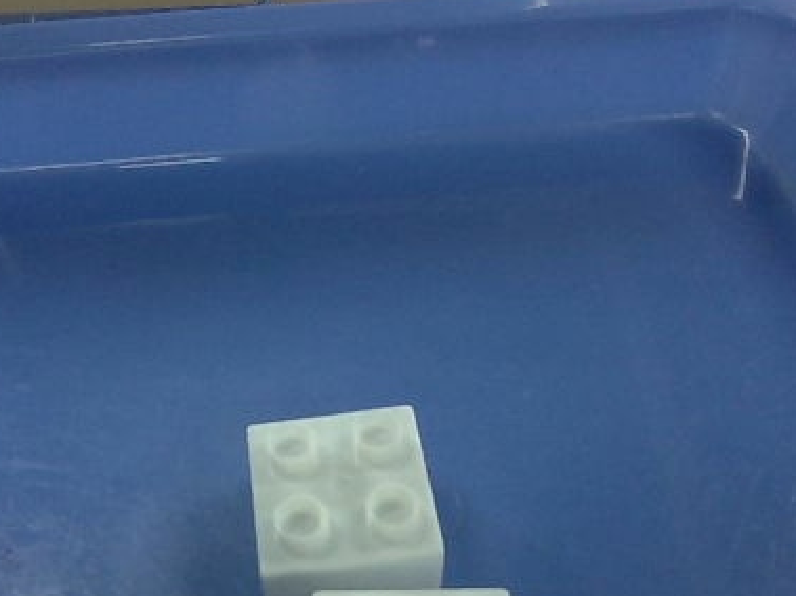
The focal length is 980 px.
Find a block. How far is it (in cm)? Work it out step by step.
Pixel: (345, 511)
Opposite edges: (256, 524), (431, 499)
Span in the image = √((431 - 256)² + (524 - 499)²) = 177 px
True span ≈ 3.1 cm
Depth = focal length × true span / span in the image = 980 × 3.1 / 177 = 17.2 cm
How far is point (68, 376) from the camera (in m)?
0.219
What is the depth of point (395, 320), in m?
0.228
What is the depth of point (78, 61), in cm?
24.8
